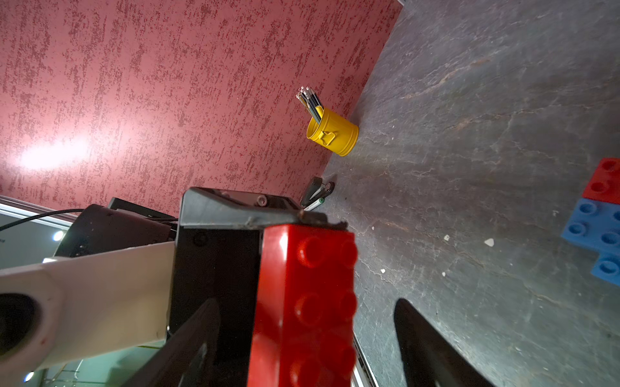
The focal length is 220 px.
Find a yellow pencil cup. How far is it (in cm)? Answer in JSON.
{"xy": [336, 133], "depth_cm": 56.7}
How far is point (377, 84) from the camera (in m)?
0.59
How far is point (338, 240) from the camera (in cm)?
7.7
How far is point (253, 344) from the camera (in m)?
0.07
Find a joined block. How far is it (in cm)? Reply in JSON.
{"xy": [302, 353], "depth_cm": 6.6}
